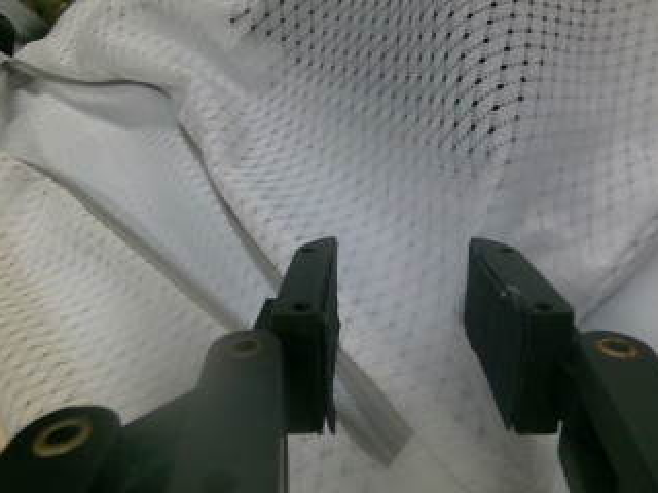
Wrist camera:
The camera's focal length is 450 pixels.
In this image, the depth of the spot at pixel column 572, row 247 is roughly 12.1 cm.
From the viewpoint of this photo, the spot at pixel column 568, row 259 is 11.8 cm away.
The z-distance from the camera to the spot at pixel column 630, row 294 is 11.7 cm.
